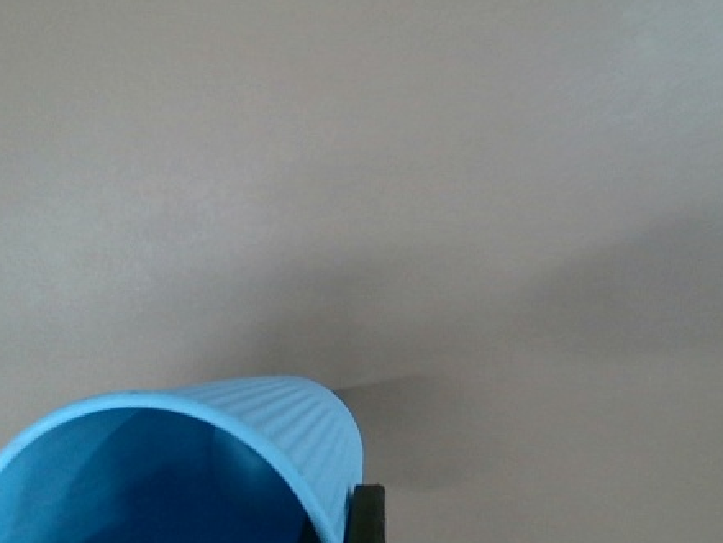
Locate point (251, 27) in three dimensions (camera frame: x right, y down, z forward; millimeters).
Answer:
(-71, -158, 416)

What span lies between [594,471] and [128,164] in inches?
15.00

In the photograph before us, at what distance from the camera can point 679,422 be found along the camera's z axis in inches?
15.62

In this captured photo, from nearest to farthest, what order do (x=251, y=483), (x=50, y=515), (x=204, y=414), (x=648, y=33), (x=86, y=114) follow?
(x=204, y=414) → (x=50, y=515) → (x=251, y=483) → (x=648, y=33) → (x=86, y=114)

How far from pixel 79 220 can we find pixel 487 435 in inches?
12.83

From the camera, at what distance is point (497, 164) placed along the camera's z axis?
0.397 meters

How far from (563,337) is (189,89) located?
0.296 m

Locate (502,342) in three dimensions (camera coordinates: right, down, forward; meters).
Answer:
(0.093, 0.047, 0.414)

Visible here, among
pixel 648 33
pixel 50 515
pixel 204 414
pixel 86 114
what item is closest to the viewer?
pixel 204 414

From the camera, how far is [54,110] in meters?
0.454

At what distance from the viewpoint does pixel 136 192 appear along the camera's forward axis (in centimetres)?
45.1

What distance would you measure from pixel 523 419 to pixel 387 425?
0.093 meters

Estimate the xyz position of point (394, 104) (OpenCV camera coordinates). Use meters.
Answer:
(0.021, -0.106, 0.405)

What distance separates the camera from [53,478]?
15.5 centimetres

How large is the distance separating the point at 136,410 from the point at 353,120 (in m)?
0.271

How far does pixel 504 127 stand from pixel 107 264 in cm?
29.3

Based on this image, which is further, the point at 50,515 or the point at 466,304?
the point at 466,304

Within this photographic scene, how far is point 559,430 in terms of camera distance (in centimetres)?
41.5

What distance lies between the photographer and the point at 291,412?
0.236 meters

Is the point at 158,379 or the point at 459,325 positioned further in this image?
the point at 158,379

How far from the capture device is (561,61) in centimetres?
37.9

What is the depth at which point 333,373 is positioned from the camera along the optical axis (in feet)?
1.451

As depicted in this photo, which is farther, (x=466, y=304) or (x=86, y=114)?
(x=86, y=114)
